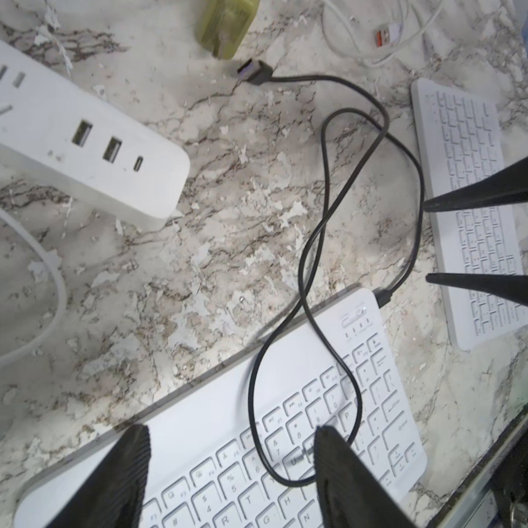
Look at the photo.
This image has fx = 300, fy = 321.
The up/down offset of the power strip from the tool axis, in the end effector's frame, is 3.4 in up.
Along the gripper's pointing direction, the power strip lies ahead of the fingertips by 3.2 in.
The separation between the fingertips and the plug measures 7.7 in.
